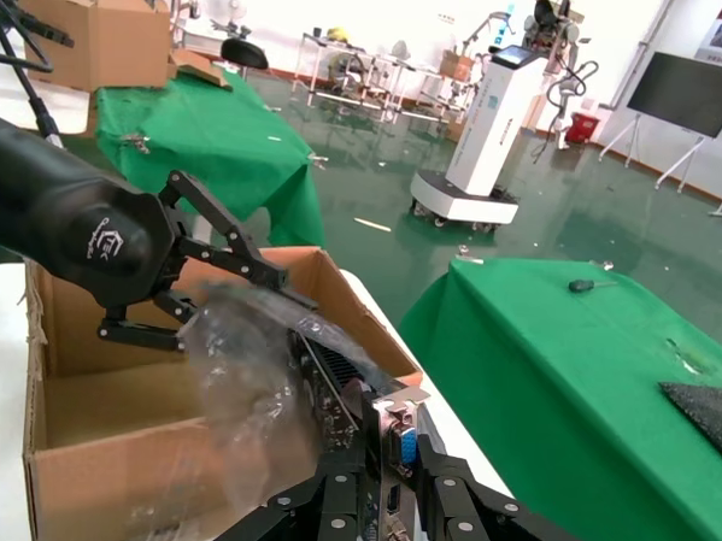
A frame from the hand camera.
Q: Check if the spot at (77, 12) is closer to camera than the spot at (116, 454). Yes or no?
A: no
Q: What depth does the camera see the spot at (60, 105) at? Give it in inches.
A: 49
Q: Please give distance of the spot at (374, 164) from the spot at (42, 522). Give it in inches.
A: 153
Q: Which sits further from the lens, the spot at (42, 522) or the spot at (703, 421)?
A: spot at (703, 421)
